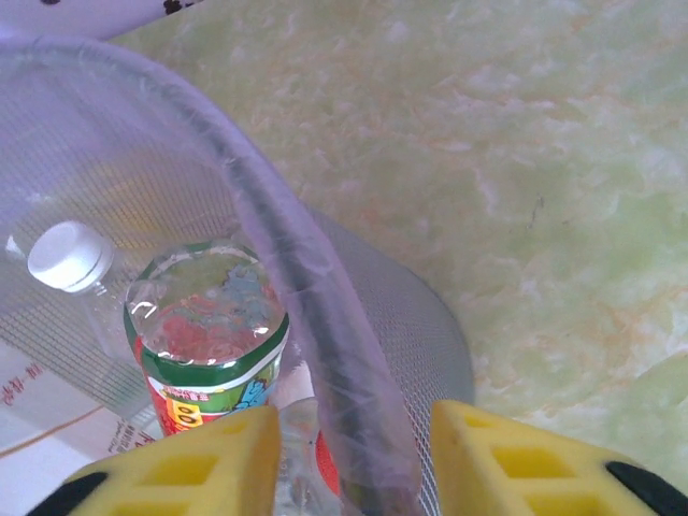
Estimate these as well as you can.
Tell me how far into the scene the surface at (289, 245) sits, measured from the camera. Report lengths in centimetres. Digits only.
7.5
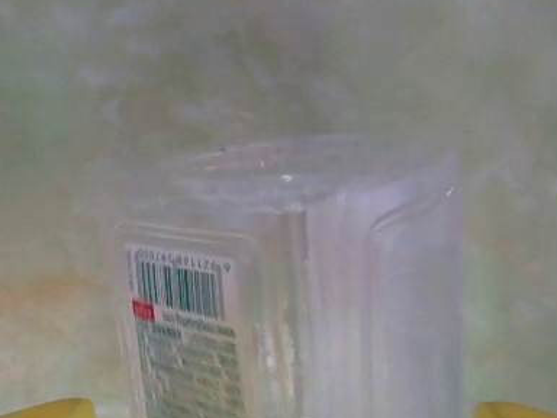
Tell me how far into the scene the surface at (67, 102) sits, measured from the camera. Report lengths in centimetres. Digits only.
13.6
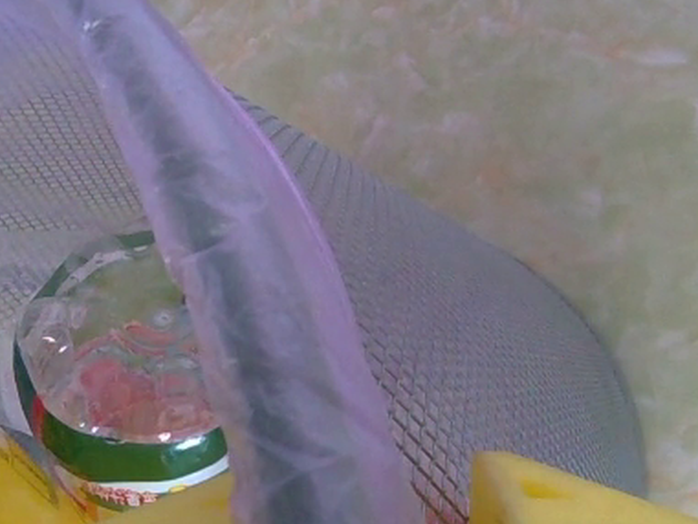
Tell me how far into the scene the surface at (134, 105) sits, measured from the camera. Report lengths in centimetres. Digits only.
6.8
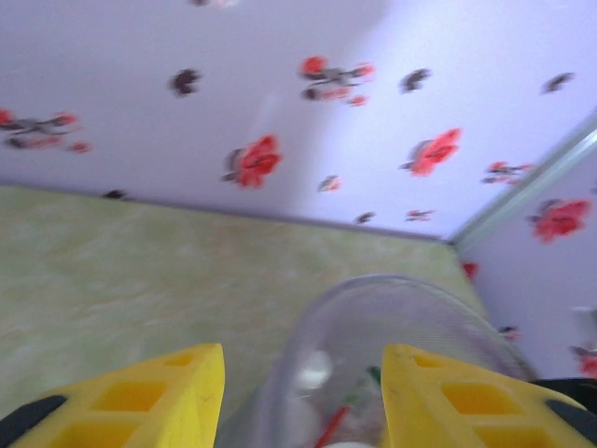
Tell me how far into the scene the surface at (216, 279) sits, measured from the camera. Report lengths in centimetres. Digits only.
56.9
